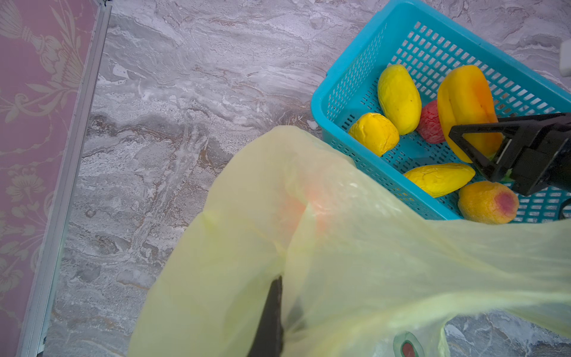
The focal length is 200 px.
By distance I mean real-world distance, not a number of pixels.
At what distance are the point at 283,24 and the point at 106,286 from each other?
515 mm

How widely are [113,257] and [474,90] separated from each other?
1.712ft

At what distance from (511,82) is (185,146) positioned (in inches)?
20.30

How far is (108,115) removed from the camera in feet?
1.107

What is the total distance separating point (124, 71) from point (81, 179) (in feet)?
0.624

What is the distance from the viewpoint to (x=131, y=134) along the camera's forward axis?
1.086 feet

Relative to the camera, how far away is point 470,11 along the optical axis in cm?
46.5

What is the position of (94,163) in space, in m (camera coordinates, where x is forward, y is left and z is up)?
(0.316, 0.299, 0.018)

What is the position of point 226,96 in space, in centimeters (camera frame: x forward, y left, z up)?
(36.1, 10.2, 13.3)

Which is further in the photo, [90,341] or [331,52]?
[331,52]

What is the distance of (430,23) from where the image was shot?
1.004ft

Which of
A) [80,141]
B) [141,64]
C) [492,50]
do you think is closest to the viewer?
[492,50]

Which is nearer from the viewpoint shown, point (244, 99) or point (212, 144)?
point (212, 144)

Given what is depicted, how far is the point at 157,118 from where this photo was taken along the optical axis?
0.341 m

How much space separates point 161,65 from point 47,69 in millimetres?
182

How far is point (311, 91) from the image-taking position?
37.6 cm

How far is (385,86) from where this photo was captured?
33.8 centimetres

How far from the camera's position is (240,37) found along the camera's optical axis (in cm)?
39.7

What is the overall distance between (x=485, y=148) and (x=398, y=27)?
0.218m

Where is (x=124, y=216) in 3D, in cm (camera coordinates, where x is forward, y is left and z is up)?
(29.8, 23.7, -5.7)

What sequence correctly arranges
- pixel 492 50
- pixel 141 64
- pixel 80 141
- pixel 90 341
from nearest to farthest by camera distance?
pixel 90 341 → pixel 492 50 → pixel 80 141 → pixel 141 64

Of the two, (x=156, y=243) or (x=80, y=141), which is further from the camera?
(x=80, y=141)

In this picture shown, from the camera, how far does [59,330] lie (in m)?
0.257
